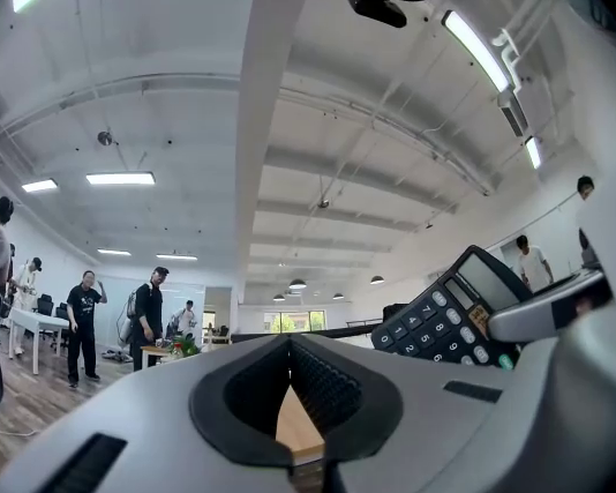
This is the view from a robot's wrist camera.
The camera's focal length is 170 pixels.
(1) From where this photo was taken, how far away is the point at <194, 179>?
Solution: 3.027 m.
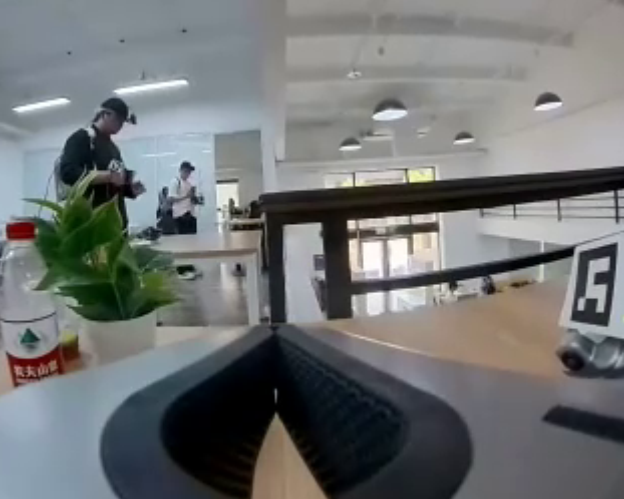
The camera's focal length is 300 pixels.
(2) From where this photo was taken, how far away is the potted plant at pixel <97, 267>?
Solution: 0.336 m.
